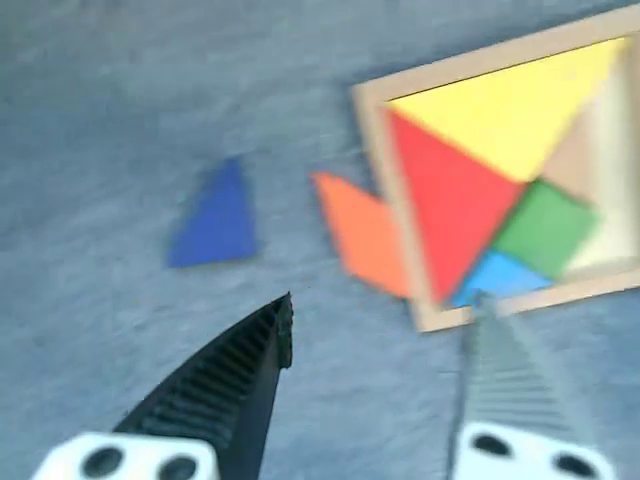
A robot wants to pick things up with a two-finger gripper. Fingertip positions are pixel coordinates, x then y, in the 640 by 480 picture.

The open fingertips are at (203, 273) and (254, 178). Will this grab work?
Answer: No

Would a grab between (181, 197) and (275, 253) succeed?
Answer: Yes

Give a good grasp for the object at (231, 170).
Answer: [[176, 196], [277, 257]]

